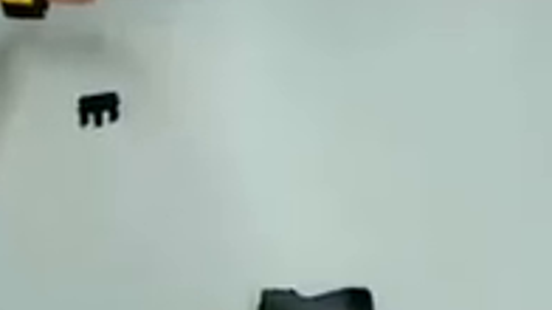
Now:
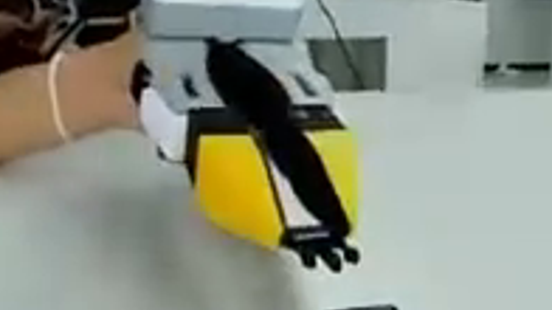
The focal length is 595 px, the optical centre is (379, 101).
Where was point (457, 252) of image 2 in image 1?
[270, 71]
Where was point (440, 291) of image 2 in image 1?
[240, 97]
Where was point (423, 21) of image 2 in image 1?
out of view
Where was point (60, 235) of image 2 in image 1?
out of view
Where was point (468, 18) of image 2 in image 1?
out of view
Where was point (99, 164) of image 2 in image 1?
out of view
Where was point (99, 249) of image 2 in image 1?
out of view
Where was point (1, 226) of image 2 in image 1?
out of view
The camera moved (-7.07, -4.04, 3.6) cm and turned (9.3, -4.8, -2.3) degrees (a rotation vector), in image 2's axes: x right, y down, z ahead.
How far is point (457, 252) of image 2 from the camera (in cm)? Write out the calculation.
In image 1: (270, 71)
Lens distortion: small
With the camera's turn undone = (270, 71) rotated by (-9.3, 4.8, 2.3) degrees = (320, 164)
Shift in x = 320 - 457 = -137 px
Pixels from centre = 320 - 379 = -59 px
Depth = (focal length * move right - pixels from centre * move ahead) / shift = (595 * (-7.07) - (-59) * 3.6) / (-137) = (-4206.65 - (-212.4)) / (-137) = -3994.25 / (-137) = 29.2 cm
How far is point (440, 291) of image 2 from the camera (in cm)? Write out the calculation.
In image 1: (240, 97)
Lens distortion: too large to triangulate
Depth ~ 24.8 cm
